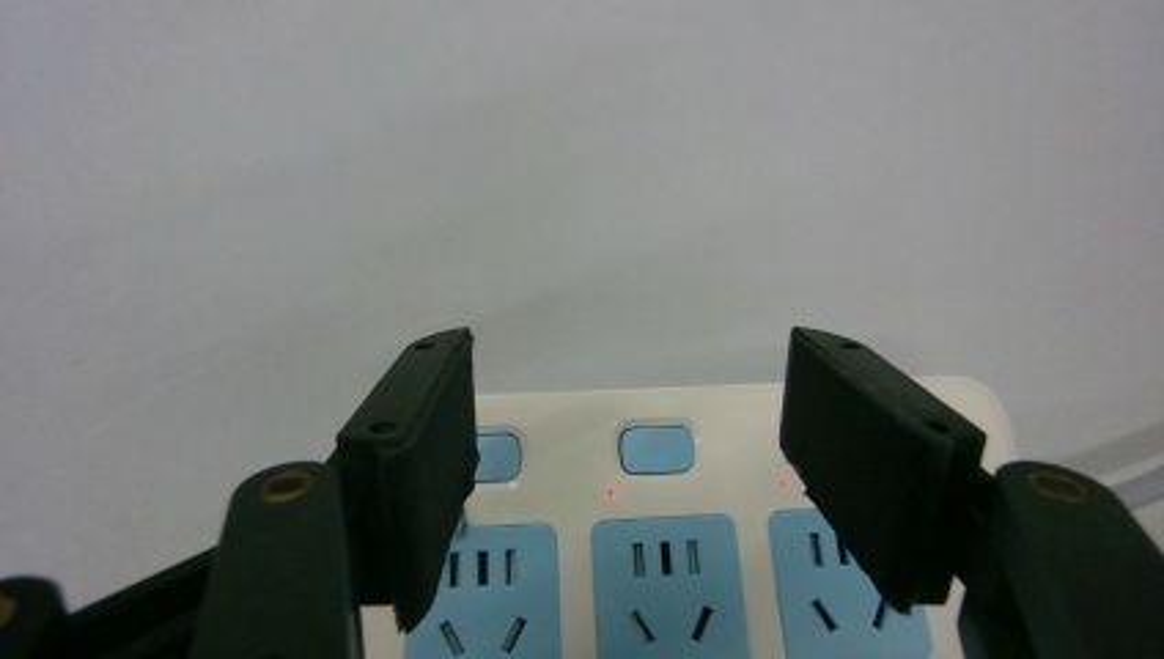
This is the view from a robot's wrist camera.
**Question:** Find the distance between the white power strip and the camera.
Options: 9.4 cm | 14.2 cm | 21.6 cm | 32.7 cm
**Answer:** 14.2 cm

